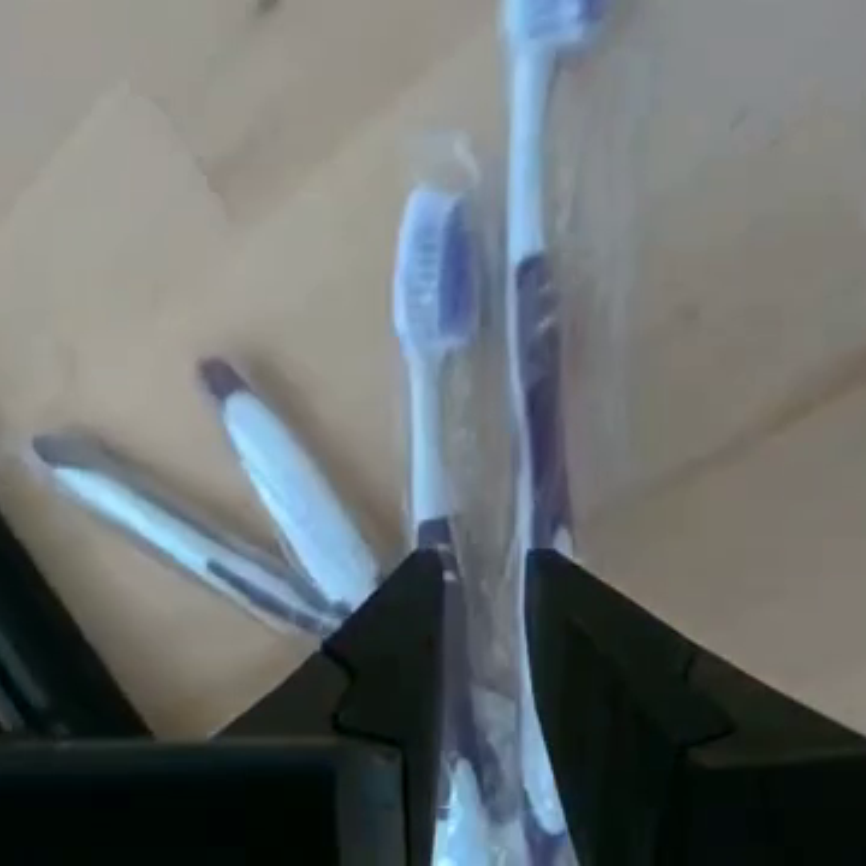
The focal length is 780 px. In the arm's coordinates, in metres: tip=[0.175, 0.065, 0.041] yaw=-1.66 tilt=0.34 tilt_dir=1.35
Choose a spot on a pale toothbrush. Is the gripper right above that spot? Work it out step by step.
Pale toothbrush: at (434, 263)
Spot straight below the gripper: (540, 464)
Error right in the picture ≈ -0.022 m
Error up in the picture ≈ 0.039 m
Picture right, in the arm's axes = (cos(yaw), sin(yaw)) = (cos(-1.66), sin(-1.66)) = (-0.089, -0.996)
Picture up, in the arm's axes = (-sin(yaw), cos(yaw)) = (0.996, -0.089)
Move = error right · picture right + error up · picture up = -0.022 · (-0.089, -0.996) + 0.039 · (0.996, -0.089) = (0.041, 0.018) m
New position = tip + move = (0.175, 0.065) + (0.041, 0.018) = (0.216, 0.083) m
Length of the move = √(0.041² + 0.018²) = 0.045 m
Lined up (within 0.02 m)? 0.045 ≥ 0.02, so no
